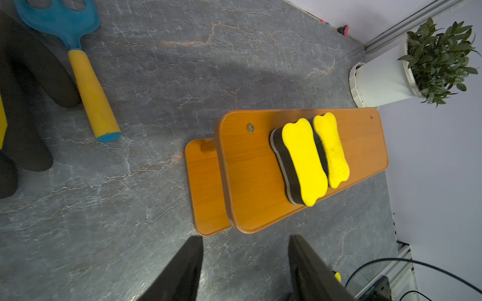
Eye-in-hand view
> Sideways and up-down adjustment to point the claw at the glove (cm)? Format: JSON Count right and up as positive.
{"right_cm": -20.4, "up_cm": 8.0}
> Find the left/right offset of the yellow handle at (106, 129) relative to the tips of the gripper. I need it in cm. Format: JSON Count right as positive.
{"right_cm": -15.6}
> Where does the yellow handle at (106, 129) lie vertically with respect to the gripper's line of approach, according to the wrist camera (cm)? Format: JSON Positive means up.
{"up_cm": 2.0}
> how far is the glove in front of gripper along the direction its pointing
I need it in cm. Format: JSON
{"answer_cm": 13.2}
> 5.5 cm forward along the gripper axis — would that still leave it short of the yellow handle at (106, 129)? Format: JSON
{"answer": true}
